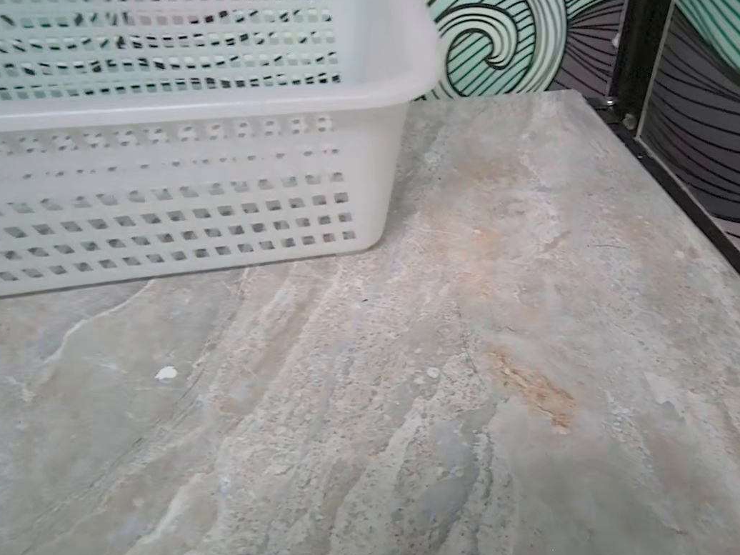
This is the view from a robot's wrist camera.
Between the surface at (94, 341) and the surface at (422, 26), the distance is 21 cm.
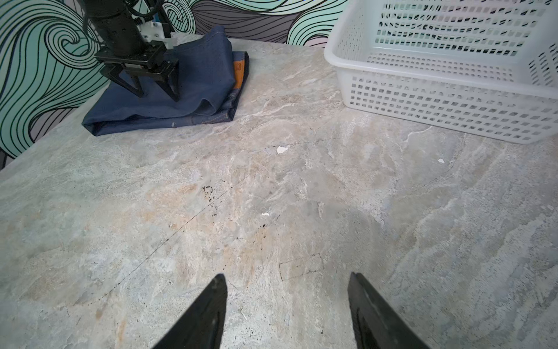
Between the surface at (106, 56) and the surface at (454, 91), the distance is 55 cm.
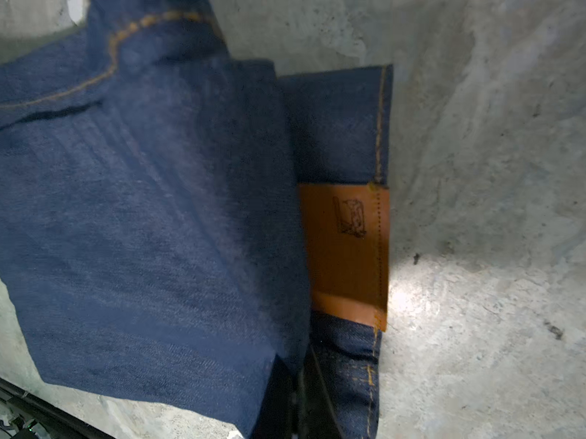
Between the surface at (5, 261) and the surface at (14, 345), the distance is 21 cm.
